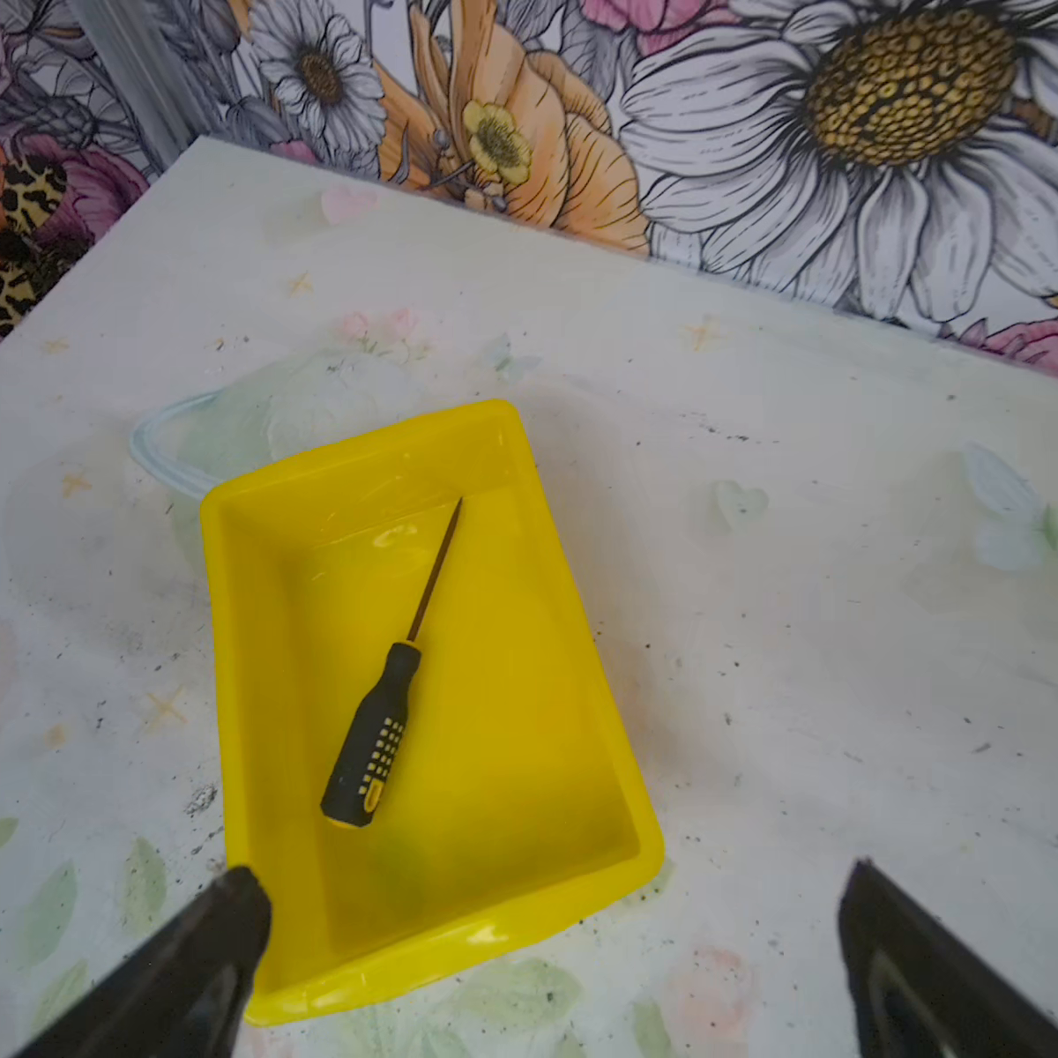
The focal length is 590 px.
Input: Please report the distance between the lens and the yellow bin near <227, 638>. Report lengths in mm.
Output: 295 mm
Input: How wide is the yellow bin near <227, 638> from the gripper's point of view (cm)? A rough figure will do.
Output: 18 cm
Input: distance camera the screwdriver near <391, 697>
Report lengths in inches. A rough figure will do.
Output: 13 in
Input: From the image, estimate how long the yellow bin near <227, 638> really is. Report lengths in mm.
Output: 251 mm
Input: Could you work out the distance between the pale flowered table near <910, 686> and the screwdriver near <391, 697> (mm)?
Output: 291 mm
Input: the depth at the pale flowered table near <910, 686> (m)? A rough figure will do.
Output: 0.34 m
